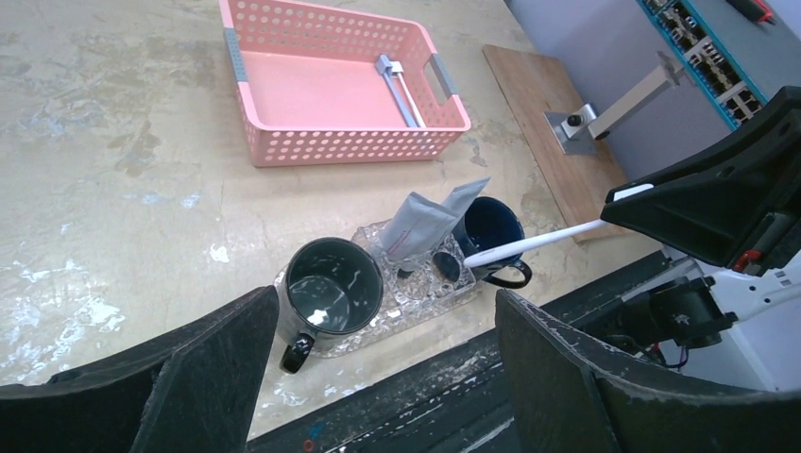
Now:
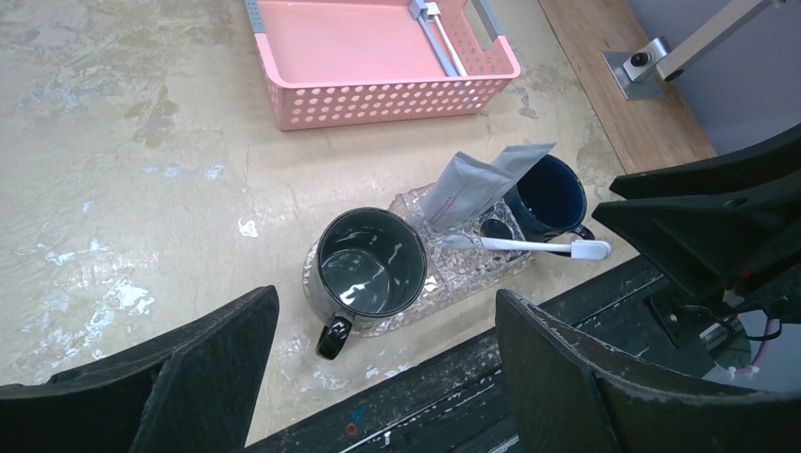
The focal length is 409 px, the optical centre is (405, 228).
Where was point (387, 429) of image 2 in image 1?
[342, 445]
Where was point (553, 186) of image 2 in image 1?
[496, 225]
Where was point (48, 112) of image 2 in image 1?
[34, 139]
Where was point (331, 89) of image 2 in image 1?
[303, 133]
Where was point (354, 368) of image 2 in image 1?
[313, 386]
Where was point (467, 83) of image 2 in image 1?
[424, 133]
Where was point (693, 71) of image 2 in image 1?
[618, 133]
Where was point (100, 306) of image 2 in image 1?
[71, 322]
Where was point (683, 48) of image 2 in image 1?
[608, 113]
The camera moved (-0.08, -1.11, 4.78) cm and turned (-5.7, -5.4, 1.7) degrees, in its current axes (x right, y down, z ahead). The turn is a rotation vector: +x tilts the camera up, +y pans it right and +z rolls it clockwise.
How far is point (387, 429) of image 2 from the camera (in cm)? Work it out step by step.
Match in image 1: (342, 445)
Lens distortion: small
With the camera's turn undone = (342, 445) rotated by (5.7, 5.4, -1.7) degrees = (389, 395)
Parallax in y = 395 − 429 = -34 px
Pixels from centre = 395 − 228 = 167 px
Depth = (focal length × move down − pixels from centre × move ahead) / parallax = (409 × (-1.11) − 167 × 4.78) / (-34) = (-453.99 − 798.26) / (-34) = -1252.25 / (-34) = 36.8 cm
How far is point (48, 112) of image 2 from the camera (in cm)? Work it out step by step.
Match in image 1: (34, 139)
Lens distortion: small
With the camera's turn undone = (34, 139) rotated by (5.7, 5.4, -1.7) degrees = (88, 114)
Parallax in x = 88 − 48 = 40 px
Pixels from centre = 88 − 405 = -317 px
Depth = (focal length × move right − pixels from centre × move ahead) / parallax = (409 × (-0.08) − (-317) × 4.78) / 40 = (-32.72 − (-1515.26)) / 40 = 1482.54 / 40 = 37.1 cm
